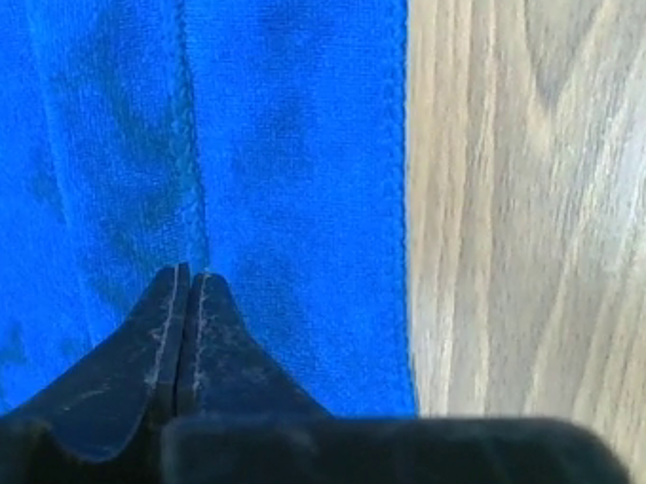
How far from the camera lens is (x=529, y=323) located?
18.5cm

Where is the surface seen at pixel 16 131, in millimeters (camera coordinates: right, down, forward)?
(-80, -29, 184)

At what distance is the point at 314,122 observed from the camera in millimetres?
173

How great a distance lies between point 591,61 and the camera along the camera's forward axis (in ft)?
0.537

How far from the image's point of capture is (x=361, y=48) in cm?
16.7

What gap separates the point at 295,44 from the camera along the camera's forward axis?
0.168 metres

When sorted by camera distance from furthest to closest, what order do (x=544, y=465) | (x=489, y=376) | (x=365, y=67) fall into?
(x=489, y=376) > (x=365, y=67) > (x=544, y=465)

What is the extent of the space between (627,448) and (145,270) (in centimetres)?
12.7

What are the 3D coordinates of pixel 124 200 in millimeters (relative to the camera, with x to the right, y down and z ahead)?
(-51, -11, 186)

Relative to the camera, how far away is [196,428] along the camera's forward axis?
3.4cm

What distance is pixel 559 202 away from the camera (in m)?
0.175

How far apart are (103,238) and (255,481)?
16.7 centimetres

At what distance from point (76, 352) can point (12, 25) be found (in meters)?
0.091

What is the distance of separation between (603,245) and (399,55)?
6.3 centimetres

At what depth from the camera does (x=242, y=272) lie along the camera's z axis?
18.9 cm

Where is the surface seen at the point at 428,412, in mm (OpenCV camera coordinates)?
(26, 43, 197)

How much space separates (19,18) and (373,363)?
0.406 ft

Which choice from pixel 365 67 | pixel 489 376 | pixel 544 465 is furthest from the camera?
pixel 489 376

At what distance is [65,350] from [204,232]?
5.8 cm

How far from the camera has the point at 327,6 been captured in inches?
6.47

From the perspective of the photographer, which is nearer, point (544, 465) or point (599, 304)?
point (544, 465)

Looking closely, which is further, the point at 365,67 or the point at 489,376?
the point at 489,376

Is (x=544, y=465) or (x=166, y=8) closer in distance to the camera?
(x=544, y=465)
